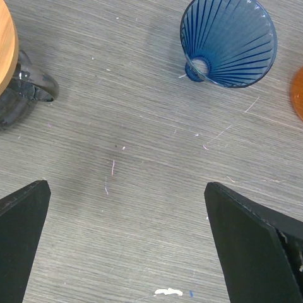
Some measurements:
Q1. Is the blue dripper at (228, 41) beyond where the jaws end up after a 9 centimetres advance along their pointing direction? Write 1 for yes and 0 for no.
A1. 1

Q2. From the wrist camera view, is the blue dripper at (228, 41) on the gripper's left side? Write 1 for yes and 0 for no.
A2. 0

